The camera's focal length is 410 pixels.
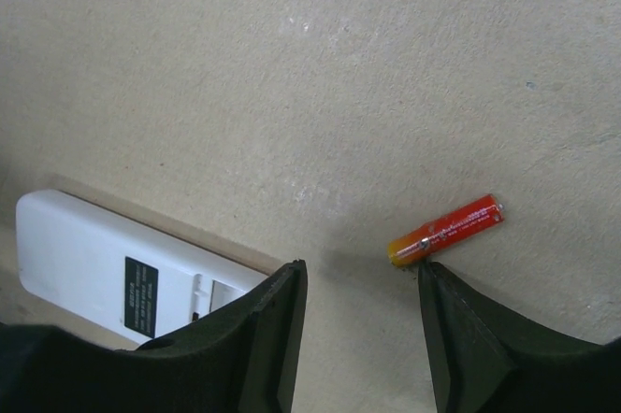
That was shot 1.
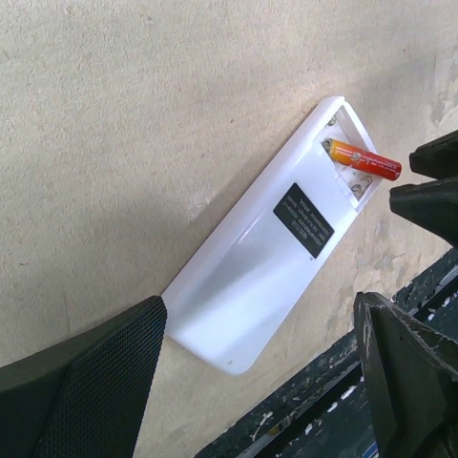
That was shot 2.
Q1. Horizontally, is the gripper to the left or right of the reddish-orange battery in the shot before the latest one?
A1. left

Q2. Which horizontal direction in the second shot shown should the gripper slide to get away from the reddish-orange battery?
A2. left

